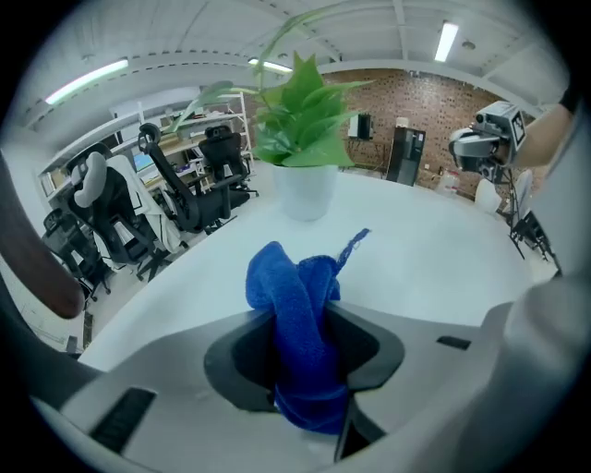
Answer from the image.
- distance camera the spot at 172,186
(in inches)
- 27.6 inches.
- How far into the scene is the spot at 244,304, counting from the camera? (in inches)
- 4.6 inches.
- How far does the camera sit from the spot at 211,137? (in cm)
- 123.4 centimetres.
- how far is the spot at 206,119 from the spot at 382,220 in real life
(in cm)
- 309.0 centimetres.
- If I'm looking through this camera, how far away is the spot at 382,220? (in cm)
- 20.5 centimetres.
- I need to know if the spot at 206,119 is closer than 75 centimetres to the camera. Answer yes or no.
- No.
